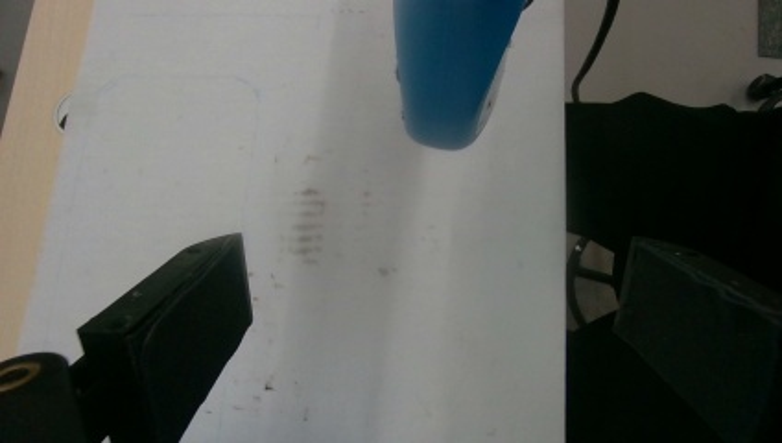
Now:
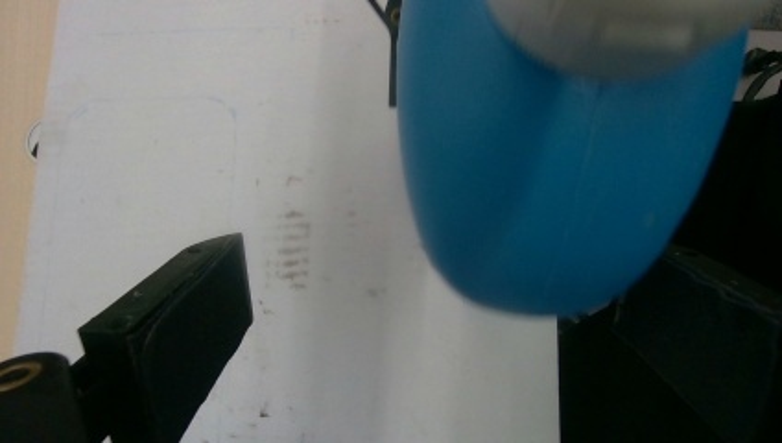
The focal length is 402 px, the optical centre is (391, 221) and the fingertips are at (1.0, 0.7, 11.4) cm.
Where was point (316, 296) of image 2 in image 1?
[327, 272]
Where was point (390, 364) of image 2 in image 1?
[396, 343]
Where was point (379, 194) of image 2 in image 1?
[392, 176]
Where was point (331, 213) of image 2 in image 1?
[346, 192]
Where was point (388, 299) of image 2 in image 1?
[398, 279]
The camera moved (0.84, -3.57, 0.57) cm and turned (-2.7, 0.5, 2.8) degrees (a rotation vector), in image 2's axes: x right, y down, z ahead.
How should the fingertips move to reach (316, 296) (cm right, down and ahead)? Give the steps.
In image 1: (327, 272)
Lens distortion: small
Corrected for the turn = (327, 272) rotated by (2.7, -0.5, -2.8) degrees = (326, 256)
Shift in y = 256 - 296 = -40 px
Pixels from centre = 256 - 221 = 35 px
Depth = (focal length · move down - pixels from centre · move ahead) / shift = (402 · (-3.57) - 35 · 0.57) / (-40) = (-1435.14 - 19.95) / (-40) = -1455.09 / (-40) = 36.4 cm
Right of the camera = (x - centre x) · depth / focal length = (316 - 391) · 36.4 / 402 = -6.8 cm
Down from the camera = (y - centre y) · depth / focal length = (296 - 221) · 36.4 / 402 = 6.8 cm
From the fingertips = (right, down, depth) - fingertips = (-6.8, 6.8, 36.4) - (1.0, 0.7, 11.4) = (-7.8, 6.1, 25.0) cm
Between the fingers? no
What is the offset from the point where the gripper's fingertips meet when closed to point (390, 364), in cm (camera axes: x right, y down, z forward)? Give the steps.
In image 1: (396, 343)
Lens distortion: small
Corrected for the turn = (396, 343) rotated by (2.7, -0.5, -2.8) degrees = (398, 322)
Shift in y = 322 - 364 = -42 px
Pixels from centre = 322 - 221 = 101 px
Depth = (focal length · move down - pixels from centre · move ahead) / shift = (402 · (-3.57) - 101 · 0.57) / (-42) = (-1435.14 - 57.57) / (-42) = -1492.71 / (-42) = 35.5 cm
Right of the camera = (x - centre x) · depth / focal length = (390 - 391) · 35.5 / 402 = -0.1 cm
Down from the camera = (y - centre y) · depth / focal length = (364 - 221) · 35.5 / 402 = 12.6 cm
From the fingertips = (right, down, depth) - fingertips = (-0.1, 12.6, 35.5) - (1.0, 0.7, 11.4) = (-1.1, 11.9, 24.1) cm
Between the fingers? no
